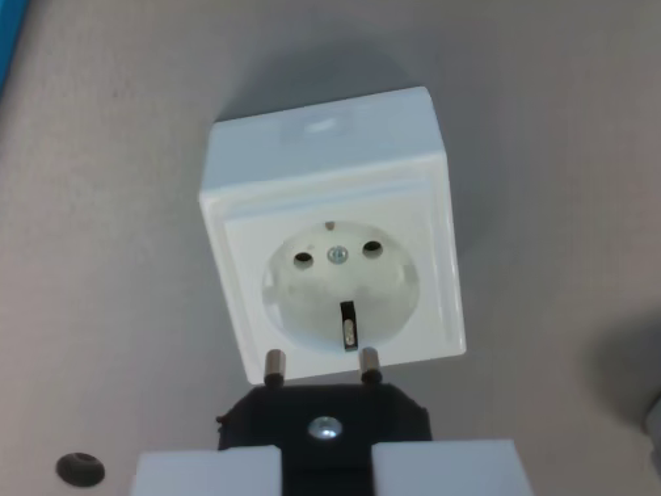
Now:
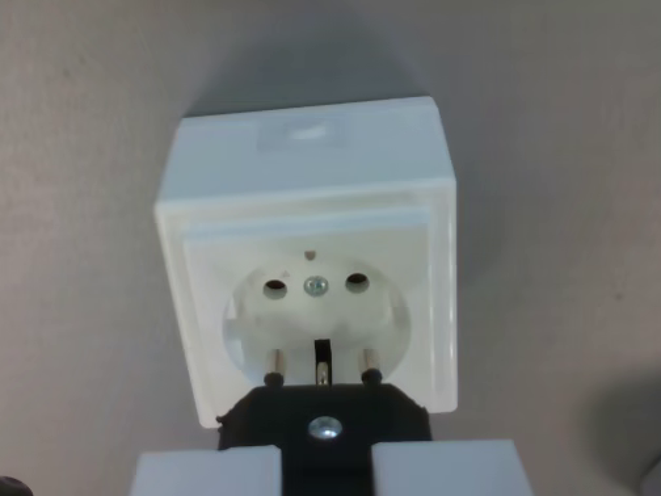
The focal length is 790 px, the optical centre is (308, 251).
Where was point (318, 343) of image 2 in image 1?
[343, 304]
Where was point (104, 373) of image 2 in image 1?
[161, 352]
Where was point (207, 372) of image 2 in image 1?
[252, 333]
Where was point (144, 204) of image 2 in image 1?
[186, 200]
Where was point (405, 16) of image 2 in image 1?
[397, 21]
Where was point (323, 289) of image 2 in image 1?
[343, 257]
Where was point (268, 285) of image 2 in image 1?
[297, 257]
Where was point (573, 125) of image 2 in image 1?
[550, 102]
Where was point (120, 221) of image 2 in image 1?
[166, 216]
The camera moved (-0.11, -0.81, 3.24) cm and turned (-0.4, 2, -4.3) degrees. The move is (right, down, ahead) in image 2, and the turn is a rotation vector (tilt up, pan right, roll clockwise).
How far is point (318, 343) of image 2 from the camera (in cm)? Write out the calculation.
Match in image 1: (343, 304)
Lens distortion: small
With the camera's turn undone = (343, 304) rotated by (0.4, -2, 4.3) degrees = (312, 300)
Shift in y = 300 - 343 = -43 px
Pixels from centre = 300 - 251 = 49 px
Depth = (focal length * move down - pixels from centre * move ahead) / shift = (790 * (-0.81) - 49 * 3.24) / (-43) = (-639.9 - 158.76) / (-43) = -798.66 / (-43) = 18.6 cm
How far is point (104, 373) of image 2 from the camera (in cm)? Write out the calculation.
Match in image 1: (161, 352)
Lens distortion: small
With the camera's turn undone = (161, 352) rotated by (0.4, -2, 4.3) degrees = (125, 335)
Shift in y = 335 - 373 = -38 px
Pixels from centre = 335 - 251 = 84 px
Depth = (focal length * move down - pixels from centre * move ahead) / shift = (790 * (-0.81) - 84 * 3.24) / (-38) = (-639.9 - 272.16) / (-38) = -912.06 / (-38) = 24.0 cm
